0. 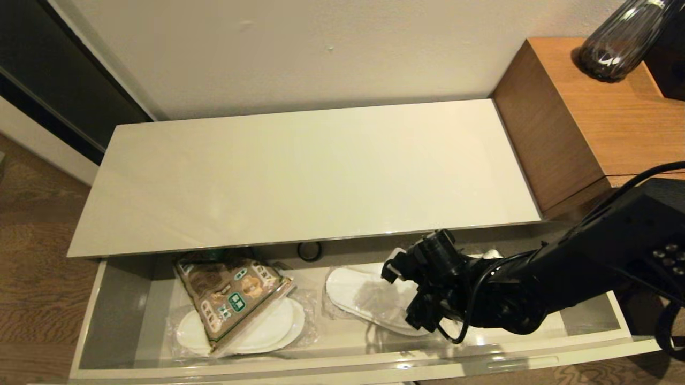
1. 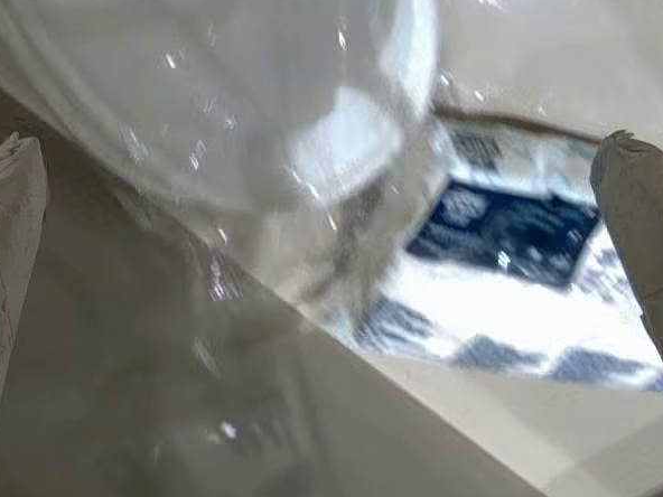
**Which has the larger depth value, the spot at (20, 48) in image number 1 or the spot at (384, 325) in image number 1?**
the spot at (384, 325) in image number 1

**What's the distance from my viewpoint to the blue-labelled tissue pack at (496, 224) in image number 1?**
approx. 26.3 centimetres

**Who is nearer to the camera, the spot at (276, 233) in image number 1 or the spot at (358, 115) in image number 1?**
the spot at (358, 115) in image number 1

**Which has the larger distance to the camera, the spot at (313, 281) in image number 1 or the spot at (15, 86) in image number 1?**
the spot at (313, 281) in image number 1

